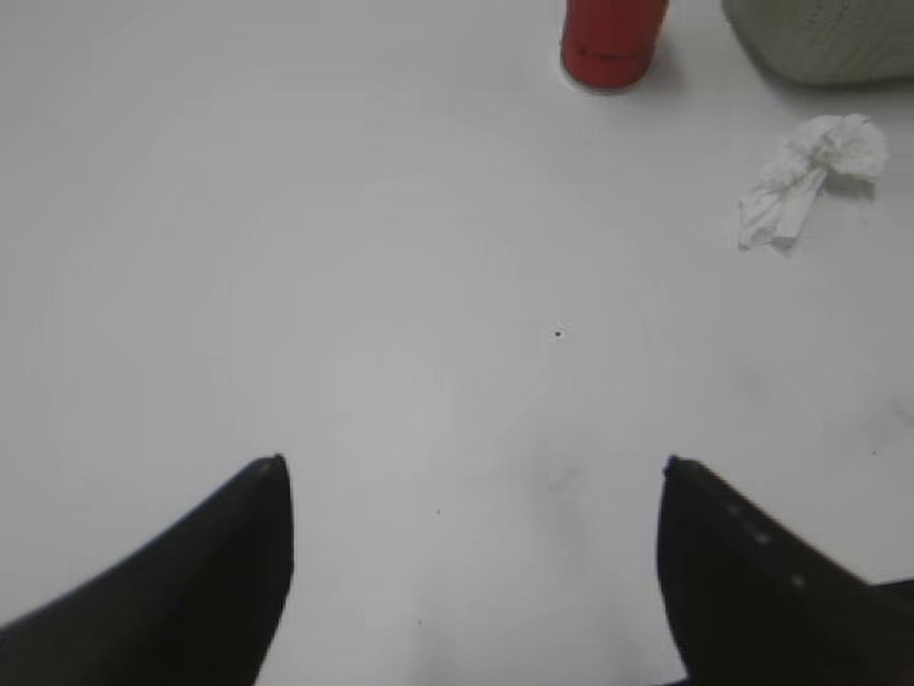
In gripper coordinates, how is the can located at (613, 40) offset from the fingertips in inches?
3.3 inches right, 3.0 inches up and 13.0 inches forward.
